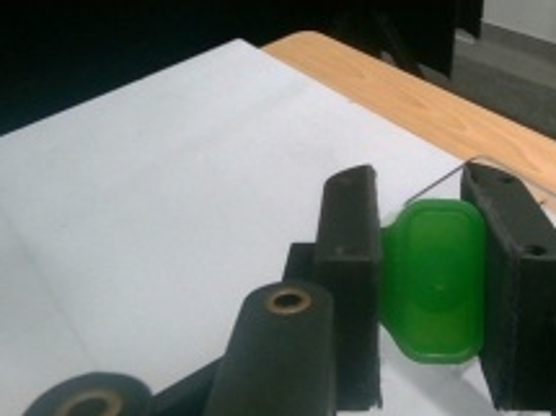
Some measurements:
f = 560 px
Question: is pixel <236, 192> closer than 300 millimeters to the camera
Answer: Nope.

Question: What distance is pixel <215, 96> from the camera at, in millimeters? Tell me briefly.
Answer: Approximately 574 millimeters.

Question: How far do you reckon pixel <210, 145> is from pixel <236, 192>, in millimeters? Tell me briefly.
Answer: It's about 74 millimeters.

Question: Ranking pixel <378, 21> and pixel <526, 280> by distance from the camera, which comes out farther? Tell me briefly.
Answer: The more distant is pixel <378, 21>.

